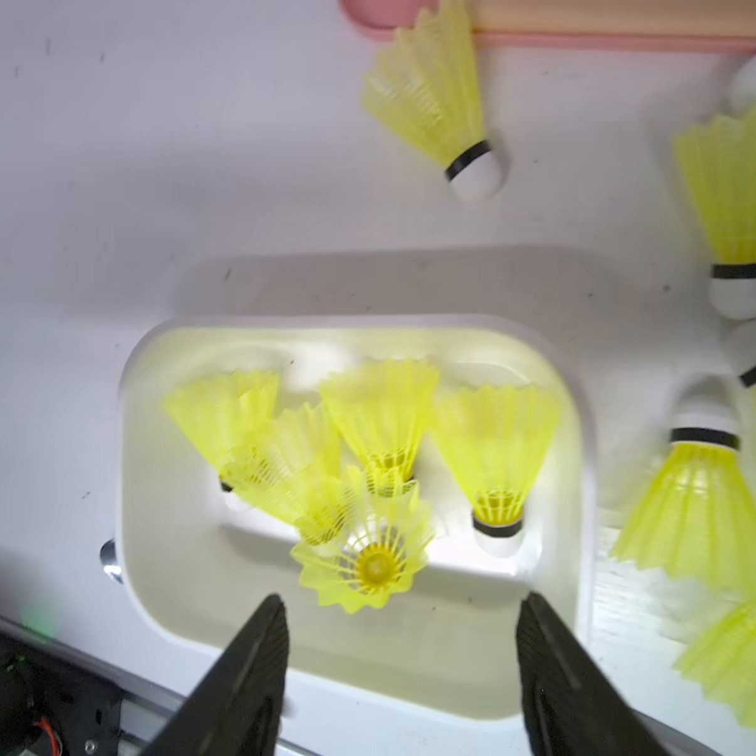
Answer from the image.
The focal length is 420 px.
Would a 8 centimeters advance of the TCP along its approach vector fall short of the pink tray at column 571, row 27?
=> yes
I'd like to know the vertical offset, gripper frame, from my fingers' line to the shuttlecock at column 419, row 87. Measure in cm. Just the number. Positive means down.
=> -11.3
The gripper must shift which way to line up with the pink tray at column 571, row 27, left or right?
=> right
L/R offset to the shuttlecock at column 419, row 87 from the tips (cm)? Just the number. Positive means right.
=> 1.0
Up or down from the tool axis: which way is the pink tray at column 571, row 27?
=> up
